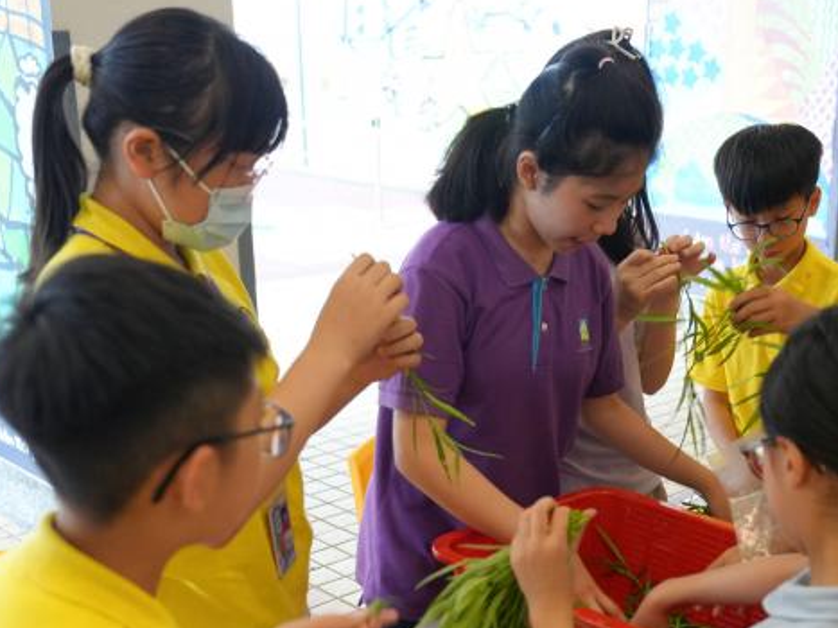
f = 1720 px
Work out how far the eyeglasses located at [264, 429] is from the camera's viewpoint. Round it. Answer: ~4 feet.
